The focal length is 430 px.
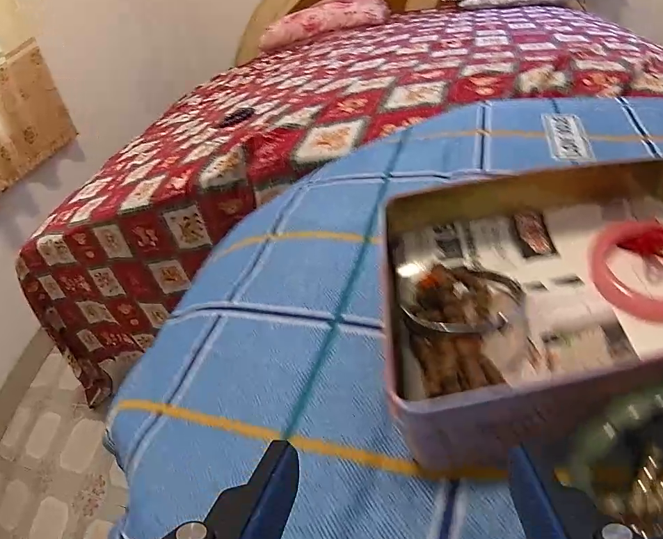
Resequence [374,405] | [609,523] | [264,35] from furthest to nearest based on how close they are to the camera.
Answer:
[264,35] > [374,405] > [609,523]

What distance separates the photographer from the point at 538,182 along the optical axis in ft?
0.79

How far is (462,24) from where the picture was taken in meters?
1.27

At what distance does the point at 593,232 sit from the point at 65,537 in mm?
1373

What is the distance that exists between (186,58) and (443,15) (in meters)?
1.69

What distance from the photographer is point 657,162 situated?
21.5cm

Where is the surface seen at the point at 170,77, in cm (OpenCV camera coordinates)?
(-111.5, -130.8, 254.1)

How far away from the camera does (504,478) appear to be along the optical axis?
148 millimetres

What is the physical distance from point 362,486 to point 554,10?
191.7 centimetres

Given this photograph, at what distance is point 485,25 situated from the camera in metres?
1.15

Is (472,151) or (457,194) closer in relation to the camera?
(457,194)

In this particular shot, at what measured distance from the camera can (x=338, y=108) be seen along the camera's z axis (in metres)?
0.62

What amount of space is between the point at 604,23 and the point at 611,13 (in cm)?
100.1

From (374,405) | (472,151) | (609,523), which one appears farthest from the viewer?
(472,151)

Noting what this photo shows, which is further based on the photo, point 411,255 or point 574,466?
point 411,255

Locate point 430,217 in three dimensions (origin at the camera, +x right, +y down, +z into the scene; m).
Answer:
(0.062, -0.034, 0.266)

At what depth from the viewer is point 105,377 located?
123.0cm

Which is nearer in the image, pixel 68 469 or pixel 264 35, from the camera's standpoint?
pixel 68 469

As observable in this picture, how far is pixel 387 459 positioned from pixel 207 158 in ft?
2.00

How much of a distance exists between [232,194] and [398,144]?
308mm

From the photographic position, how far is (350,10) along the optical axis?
1.79 m

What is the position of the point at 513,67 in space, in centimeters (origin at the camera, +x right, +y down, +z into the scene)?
(26.2, -32.2, 56.5)

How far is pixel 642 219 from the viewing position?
0.753 ft
